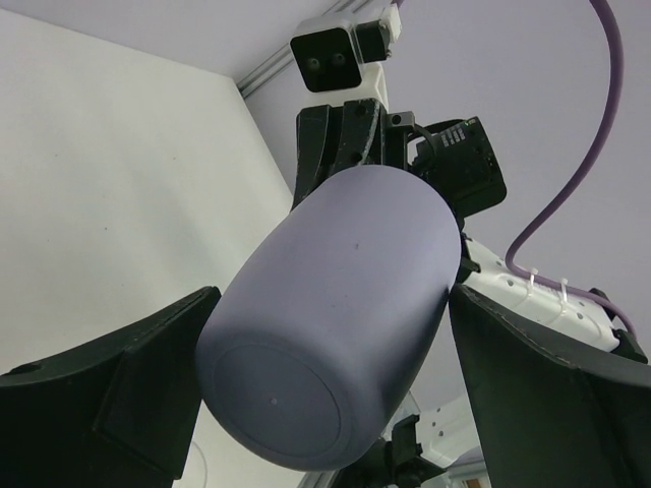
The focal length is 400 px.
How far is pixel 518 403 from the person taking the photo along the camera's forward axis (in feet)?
0.299

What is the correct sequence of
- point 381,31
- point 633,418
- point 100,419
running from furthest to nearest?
point 381,31 → point 100,419 → point 633,418

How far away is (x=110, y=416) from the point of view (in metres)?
0.080

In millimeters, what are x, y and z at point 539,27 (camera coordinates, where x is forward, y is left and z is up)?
(701, -373, 387)

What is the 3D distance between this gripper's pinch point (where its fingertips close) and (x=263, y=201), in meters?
0.646

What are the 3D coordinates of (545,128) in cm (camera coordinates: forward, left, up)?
(72.8, -39.7, 21.4)

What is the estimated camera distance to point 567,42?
2.264ft

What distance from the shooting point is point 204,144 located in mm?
690

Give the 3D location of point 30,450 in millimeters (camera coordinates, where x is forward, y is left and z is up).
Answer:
(62, 47, -32)

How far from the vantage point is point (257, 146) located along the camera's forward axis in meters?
0.842

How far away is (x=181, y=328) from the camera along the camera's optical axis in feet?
0.374

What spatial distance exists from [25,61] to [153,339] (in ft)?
1.767

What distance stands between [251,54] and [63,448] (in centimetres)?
88.8

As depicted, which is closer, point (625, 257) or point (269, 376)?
point (269, 376)

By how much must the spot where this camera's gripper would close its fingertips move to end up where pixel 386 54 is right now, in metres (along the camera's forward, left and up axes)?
(0.105, -0.035, 0.141)

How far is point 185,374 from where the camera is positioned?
116 mm

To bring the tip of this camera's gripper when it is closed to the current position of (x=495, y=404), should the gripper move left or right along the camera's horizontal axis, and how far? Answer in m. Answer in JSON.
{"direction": "right", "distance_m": 0.043}

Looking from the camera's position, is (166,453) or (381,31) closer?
(166,453)

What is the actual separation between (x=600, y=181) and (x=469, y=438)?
0.512m

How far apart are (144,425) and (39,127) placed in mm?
482

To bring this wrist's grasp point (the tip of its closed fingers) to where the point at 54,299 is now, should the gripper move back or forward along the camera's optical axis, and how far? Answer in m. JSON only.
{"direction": "forward", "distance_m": 0.231}

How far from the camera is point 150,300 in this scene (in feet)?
1.535

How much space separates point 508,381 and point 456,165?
23.4 cm

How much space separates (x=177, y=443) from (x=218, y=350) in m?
0.033

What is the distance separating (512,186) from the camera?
2.520 feet

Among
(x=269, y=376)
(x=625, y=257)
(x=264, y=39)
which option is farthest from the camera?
(x=264, y=39)

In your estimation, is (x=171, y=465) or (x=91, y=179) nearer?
(x=171, y=465)
